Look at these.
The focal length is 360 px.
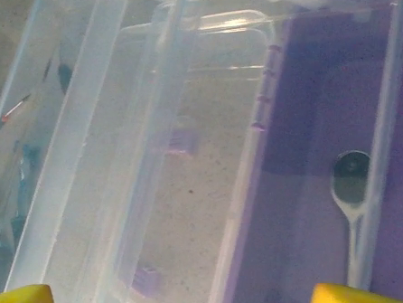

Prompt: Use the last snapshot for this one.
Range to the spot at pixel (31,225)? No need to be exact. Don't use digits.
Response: Seventeen centimetres.

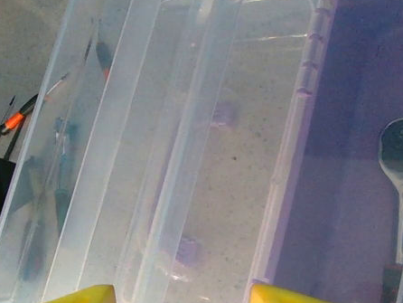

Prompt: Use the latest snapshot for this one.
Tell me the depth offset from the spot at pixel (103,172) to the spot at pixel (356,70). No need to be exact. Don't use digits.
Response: Six centimetres.

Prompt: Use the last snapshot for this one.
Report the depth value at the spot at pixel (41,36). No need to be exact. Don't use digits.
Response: Fifty-one centimetres.

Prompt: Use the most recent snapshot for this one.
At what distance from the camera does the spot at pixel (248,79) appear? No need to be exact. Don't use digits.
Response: Twenty-nine centimetres.

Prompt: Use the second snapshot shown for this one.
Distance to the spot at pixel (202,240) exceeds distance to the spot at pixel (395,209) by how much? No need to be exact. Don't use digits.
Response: Six centimetres.

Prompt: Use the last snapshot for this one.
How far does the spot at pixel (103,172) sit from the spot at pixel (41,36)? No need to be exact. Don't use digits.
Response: Forty-one centimetres.

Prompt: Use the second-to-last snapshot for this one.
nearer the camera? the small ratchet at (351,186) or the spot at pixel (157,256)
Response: The small ratchet at (351,186).

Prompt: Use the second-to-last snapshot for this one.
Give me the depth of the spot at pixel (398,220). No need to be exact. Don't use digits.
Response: Twenty-one centimetres.

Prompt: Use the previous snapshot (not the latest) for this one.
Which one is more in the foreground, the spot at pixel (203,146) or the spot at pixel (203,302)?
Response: The spot at pixel (203,302).

